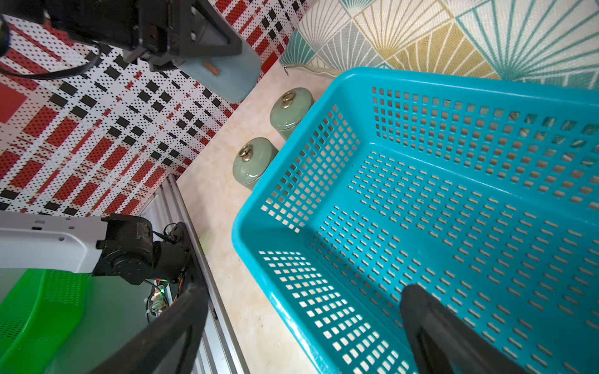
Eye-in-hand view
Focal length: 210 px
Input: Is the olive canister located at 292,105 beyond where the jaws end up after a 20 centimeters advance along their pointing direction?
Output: yes
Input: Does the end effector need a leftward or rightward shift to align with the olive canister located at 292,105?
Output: left
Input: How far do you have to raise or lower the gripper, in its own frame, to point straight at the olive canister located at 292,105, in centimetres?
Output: up 4.4 centimeters
